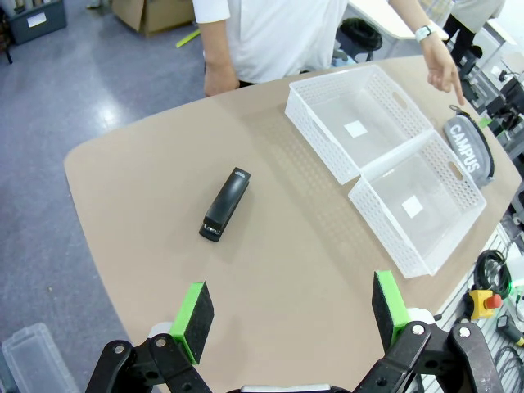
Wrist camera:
Q: Pulling the grey pouch to centre it in the picture: is the leading edge its right or left side?
A: Left.
Q: If the grey pouch were knocked straight sideways toward the farther of the photo's left and right edges, which edge would it head for, right or left?
A: Left.
Q: Under the convention that brightness falls off with distance from the lens in a depth image, which object shows up more dimly, the grey pouch or the black stapler?
A: The grey pouch.
Q: A scanner reads this picture one horizontal line at a time, beginning with the top line. Which of the black stapler or the grey pouch does it reach first?
A: The grey pouch.
Q: If the image is revealed gradually from the bottom up, which of the black stapler or the grey pouch appears last?
A: The grey pouch.
